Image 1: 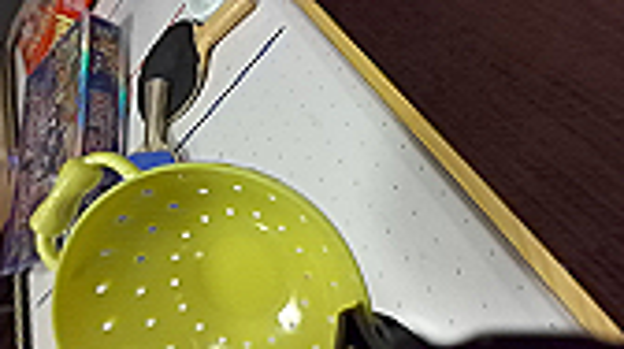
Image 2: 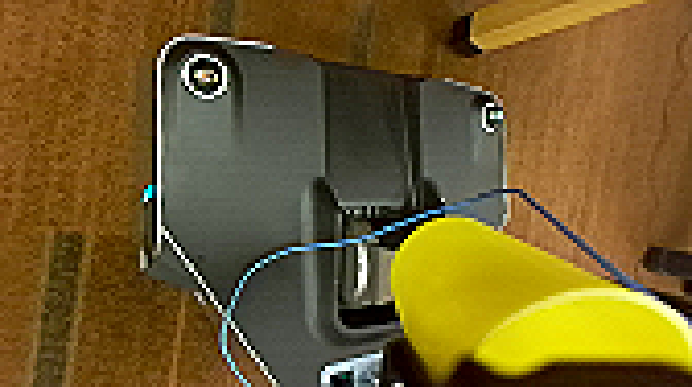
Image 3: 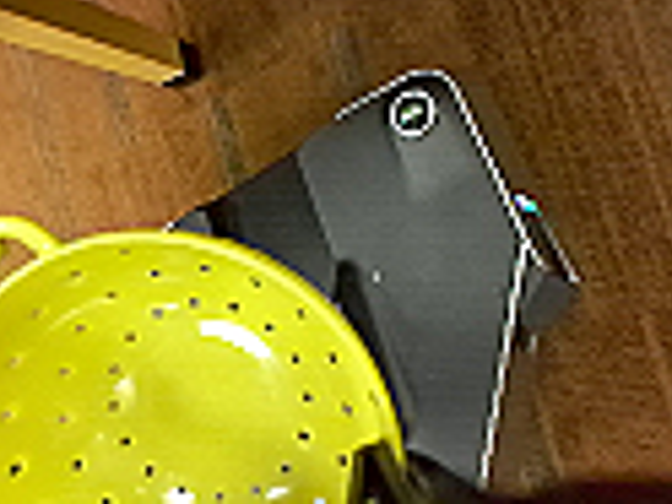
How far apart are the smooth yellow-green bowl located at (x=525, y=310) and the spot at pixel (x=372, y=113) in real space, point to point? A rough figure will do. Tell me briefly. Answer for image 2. Roughly 553 mm.
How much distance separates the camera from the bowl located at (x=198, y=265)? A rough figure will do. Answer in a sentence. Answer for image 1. It's roughly 166 mm from the lens.
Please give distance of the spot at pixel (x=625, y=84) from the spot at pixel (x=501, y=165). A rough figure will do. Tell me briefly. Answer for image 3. Somewhere around 319 mm.
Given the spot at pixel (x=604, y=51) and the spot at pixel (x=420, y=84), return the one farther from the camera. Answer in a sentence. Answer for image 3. The farther one is the spot at pixel (x=604, y=51).
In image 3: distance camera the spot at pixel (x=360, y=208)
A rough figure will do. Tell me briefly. Around 617 mm.
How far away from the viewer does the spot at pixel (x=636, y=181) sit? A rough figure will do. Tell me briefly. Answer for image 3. Somewhere near 725 mm.
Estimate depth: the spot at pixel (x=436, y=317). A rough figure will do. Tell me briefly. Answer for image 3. Roughly 569 mm.
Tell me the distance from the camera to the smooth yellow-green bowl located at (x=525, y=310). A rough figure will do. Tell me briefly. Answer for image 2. Roughly 121 mm.
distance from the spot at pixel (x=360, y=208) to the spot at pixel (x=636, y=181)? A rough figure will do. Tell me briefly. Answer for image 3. Somewhere around 420 mm.
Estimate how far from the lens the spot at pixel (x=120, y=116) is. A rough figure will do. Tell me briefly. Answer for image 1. About 536 mm from the camera.
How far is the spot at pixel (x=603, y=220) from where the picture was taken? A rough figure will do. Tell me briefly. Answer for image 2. Somewhere near 1566 mm.
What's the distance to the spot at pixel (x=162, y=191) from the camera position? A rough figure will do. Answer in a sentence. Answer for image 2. I'd say 450 mm.
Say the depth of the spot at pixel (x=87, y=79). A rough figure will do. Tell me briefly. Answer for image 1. About 514 mm.
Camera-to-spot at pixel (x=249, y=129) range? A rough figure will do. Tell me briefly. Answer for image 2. Around 501 mm.
